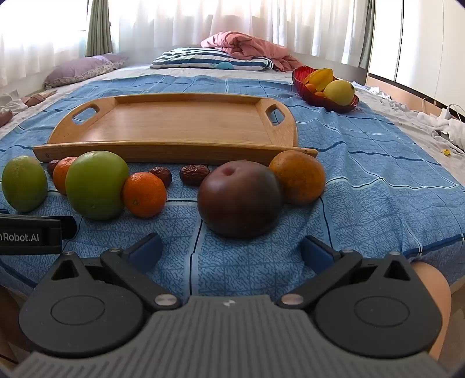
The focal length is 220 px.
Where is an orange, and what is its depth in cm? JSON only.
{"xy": [298, 177], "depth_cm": 16.7}
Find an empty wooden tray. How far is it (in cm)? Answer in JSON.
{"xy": [174, 128], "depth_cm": 30.3}
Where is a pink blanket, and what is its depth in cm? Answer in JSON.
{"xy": [247, 48], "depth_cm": 105.0}
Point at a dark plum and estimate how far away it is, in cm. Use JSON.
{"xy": [240, 199], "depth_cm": 13.9}
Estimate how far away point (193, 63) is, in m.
1.073
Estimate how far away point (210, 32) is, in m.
1.390
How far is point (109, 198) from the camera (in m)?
0.145
